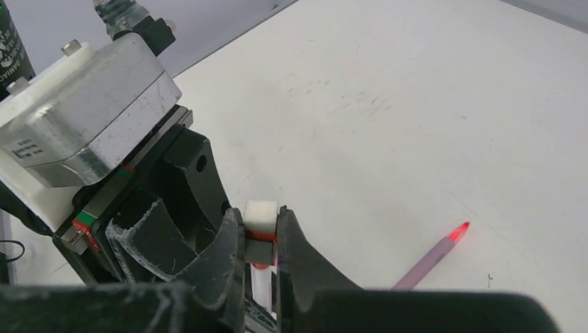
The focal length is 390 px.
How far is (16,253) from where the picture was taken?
0.452 m

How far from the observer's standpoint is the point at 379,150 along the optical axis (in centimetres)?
42.3

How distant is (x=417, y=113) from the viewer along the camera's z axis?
44.2 cm

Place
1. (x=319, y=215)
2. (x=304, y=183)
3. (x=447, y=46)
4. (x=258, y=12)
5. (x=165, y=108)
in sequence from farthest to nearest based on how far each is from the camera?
(x=258, y=12), (x=447, y=46), (x=304, y=183), (x=319, y=215), (x=165, y=108)

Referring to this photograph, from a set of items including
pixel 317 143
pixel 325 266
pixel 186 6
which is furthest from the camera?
pixel 186 6

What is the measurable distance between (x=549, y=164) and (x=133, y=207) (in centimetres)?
37.9

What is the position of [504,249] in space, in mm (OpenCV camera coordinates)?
(178, 71, 337)

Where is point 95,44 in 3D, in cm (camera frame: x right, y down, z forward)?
(-31.3, -19.4, 58.6)

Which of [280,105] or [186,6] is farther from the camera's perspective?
[186,6]

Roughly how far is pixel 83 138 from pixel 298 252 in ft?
0.199

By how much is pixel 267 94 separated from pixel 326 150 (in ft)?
0.426

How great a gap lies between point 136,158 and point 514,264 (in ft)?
1.029

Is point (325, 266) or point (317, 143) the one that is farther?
point (317, 143)

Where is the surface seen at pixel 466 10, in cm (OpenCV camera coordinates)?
(22.6, -20.6, 52.4)

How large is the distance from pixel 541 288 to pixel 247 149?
1.042 feet

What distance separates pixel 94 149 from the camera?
0.304 ft

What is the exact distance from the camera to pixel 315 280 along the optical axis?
3.16 inches

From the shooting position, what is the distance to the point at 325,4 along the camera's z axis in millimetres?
605

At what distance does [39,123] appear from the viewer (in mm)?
87

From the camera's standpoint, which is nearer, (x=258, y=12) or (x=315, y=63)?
(x=315, y=63)

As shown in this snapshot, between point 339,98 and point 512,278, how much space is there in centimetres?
26.6

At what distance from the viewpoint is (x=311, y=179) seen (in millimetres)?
420

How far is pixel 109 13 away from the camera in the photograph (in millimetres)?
117
